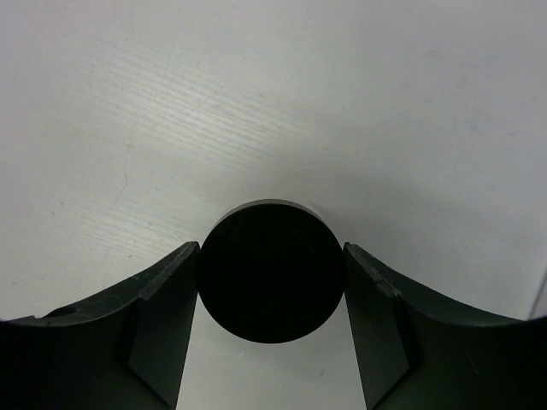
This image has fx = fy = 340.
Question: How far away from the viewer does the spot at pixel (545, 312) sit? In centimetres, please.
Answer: 20.7 centimetres, roughly.

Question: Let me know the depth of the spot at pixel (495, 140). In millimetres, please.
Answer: About 204 millimetres.

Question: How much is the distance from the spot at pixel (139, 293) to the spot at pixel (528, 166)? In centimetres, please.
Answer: Around 23.1 centimetres, point to point.

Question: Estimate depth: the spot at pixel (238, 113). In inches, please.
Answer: It's 7.9 inches away.

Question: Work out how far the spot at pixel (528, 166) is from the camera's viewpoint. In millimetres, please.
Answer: Roughly 206 millimetres from the viewpoint.

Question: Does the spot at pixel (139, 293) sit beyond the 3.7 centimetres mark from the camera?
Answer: Yes.

